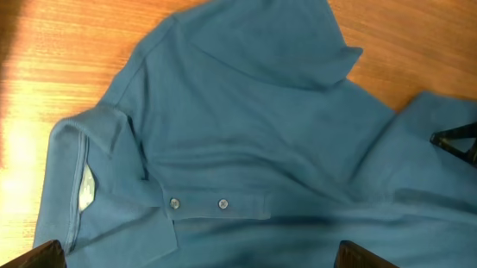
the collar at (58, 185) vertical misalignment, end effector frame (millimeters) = down: 85
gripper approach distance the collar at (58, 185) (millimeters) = 178
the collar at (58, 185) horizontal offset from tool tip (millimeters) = left: 151
